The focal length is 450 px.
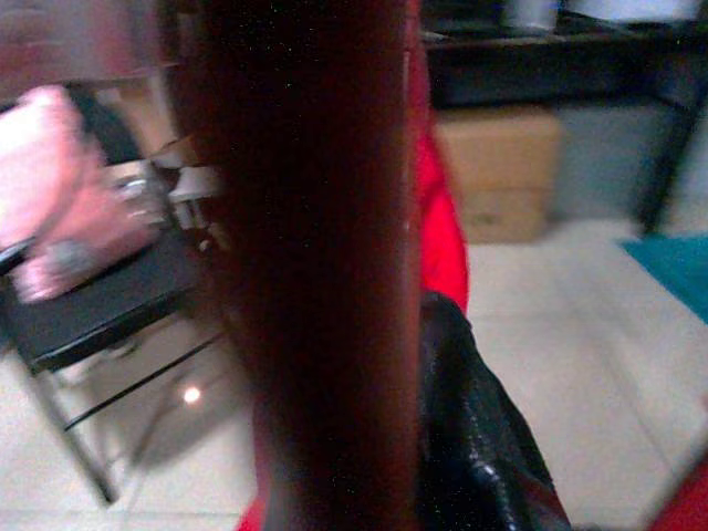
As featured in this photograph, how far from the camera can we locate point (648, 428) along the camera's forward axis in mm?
893

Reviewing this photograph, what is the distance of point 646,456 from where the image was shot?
85.2cm

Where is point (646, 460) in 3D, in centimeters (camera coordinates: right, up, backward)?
(55.3, -38.2, -84.6)

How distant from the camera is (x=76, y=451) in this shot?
837mm

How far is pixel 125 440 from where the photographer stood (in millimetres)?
996

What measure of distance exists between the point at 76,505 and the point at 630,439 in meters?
1.09

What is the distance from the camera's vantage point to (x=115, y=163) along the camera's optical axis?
0.86 m

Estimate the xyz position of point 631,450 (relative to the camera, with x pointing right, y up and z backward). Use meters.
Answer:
(0.534, -0.370, -0.861)

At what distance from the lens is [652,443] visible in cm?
87.2

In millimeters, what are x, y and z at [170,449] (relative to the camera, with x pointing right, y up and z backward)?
(-392, -411, -964)

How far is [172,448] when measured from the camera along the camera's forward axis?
964 millimetres

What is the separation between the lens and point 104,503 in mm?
883

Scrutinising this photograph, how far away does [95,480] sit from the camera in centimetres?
86.5
